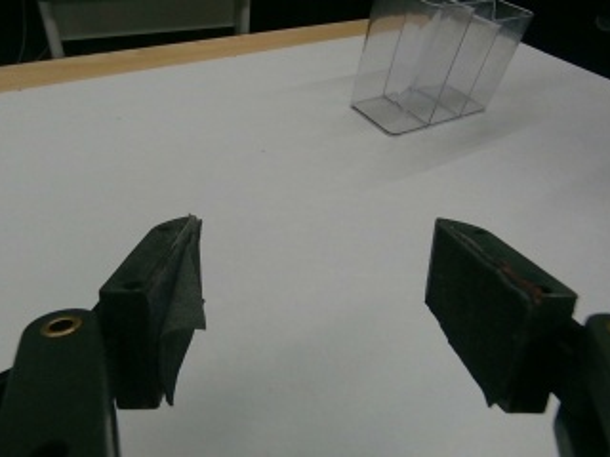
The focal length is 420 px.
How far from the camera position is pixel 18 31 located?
133.0cm

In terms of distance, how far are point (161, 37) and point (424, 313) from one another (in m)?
1.79

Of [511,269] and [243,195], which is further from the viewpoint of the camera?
[243,195]

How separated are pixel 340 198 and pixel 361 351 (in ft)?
0.37

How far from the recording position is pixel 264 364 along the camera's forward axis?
18.6 cm

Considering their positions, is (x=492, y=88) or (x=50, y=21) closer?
(x=492, y=88)

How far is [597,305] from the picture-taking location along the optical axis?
24.5cm

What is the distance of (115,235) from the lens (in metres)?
0.23

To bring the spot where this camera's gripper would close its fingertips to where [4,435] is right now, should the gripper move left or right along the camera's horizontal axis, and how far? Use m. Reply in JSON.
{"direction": "left", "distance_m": 0.036}

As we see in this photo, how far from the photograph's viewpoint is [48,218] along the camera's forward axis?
0.23 metres

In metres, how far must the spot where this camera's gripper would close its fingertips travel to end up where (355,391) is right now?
0.10

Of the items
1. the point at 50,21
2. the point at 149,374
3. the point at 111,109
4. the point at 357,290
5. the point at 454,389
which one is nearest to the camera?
the point at 149,374

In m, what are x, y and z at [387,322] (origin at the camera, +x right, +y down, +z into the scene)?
(0.042, 0.048, 0.214)

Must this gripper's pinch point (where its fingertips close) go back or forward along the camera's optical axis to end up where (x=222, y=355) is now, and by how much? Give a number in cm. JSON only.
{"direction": "forward", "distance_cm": 7.2}

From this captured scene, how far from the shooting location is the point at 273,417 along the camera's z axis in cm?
17.0

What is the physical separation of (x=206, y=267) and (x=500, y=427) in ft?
0.51

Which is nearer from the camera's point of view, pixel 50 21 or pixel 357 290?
pixel 357 290

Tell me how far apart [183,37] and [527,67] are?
1.54 m

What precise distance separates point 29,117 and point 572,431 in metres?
0.36

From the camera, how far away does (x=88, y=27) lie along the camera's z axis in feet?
4.75

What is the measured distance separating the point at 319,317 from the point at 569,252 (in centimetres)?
17.7

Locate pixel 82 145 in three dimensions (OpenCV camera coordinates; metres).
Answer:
(-0.157, -0.058, 0.280)

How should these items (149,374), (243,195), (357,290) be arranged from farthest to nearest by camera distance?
1. (243,195)
2. (357,290)
3. (149,374)

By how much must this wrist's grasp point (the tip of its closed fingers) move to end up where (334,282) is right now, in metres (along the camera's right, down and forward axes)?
(0.014, 0.022, 0.113)

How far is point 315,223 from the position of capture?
258 mm

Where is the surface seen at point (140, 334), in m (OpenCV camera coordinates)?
(-0.028, 0.018, 0.067)

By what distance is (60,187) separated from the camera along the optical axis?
0.808ft
